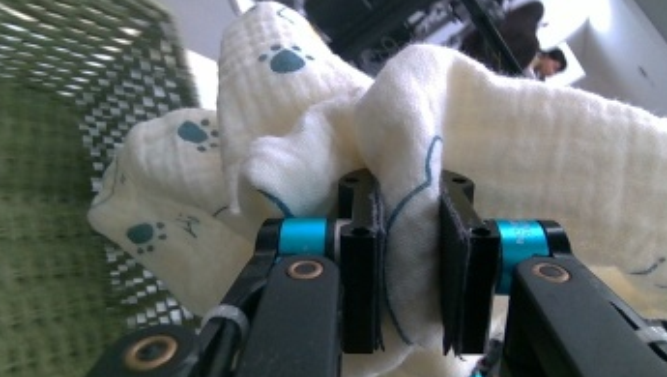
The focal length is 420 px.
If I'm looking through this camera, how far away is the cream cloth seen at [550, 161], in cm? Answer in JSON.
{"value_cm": 10.4}
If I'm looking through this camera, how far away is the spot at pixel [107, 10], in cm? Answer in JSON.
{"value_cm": 27.7}
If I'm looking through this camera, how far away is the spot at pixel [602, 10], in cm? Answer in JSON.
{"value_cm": 438.9}
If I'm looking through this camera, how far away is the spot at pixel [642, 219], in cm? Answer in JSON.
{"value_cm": 10.0}
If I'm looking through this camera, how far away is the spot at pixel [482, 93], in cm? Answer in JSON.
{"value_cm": 10.7}
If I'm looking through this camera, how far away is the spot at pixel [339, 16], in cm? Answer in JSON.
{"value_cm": 278.6}
